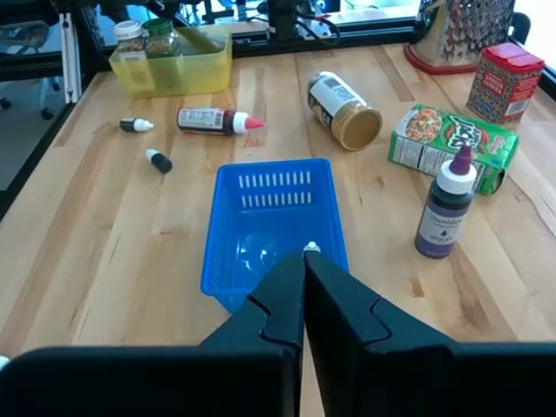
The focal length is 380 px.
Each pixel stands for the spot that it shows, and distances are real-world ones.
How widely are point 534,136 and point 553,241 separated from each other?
17.8 centimetres

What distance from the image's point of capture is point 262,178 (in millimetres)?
392

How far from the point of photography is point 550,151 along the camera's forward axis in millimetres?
451

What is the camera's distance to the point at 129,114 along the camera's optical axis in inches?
23.00

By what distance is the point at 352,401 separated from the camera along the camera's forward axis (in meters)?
0.064

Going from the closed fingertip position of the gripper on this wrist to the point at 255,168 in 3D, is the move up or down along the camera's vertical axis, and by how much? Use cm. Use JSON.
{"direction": "up", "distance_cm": 5.9}

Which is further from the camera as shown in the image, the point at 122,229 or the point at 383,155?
the point at 383,155

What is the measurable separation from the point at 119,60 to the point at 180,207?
0.972ft

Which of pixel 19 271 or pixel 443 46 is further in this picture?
pixel 443 46

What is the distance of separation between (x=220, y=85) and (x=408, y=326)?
1.942 ft

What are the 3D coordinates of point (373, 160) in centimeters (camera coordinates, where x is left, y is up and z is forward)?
(-11.7, 5.9, 46.2)

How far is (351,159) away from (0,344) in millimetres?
406

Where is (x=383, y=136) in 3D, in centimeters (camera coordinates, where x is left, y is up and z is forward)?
(-14.0, 9.5, 49.7)

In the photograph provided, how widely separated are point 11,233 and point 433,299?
44.9 cm

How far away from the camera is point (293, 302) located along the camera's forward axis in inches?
2.86

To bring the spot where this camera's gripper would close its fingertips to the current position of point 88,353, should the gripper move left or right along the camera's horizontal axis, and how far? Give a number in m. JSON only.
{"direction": "left", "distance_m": 0.027}

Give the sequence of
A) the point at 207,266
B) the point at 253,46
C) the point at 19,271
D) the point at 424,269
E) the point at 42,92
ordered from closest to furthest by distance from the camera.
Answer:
the point at 207,266, the point at 424,269, the point at 19,271, the point at 253,46, the point at 42,92

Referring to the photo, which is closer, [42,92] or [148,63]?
[148,63]

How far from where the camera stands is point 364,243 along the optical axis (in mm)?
375

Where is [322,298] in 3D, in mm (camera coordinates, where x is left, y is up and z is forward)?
(-9, -19, 80)

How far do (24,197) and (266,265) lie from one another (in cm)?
32.6

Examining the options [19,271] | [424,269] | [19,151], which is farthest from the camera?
[19,151]

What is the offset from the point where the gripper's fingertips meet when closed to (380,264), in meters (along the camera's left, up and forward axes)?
(-0.087, -0.035, 0.247)

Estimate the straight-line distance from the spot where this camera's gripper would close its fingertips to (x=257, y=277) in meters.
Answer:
0.252

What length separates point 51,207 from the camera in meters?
0.444

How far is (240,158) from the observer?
0.485m

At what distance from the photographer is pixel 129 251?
15.28 inches
